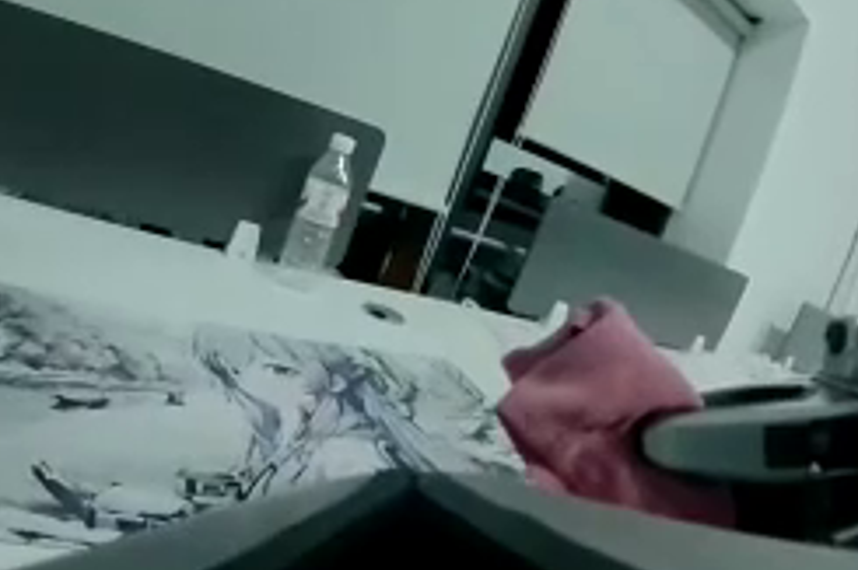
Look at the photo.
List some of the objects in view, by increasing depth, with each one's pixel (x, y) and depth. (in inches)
clear plastic bottle: [327, 194]; 28.5 in
dark gray desk divider: [579, 257]; 41.1 in

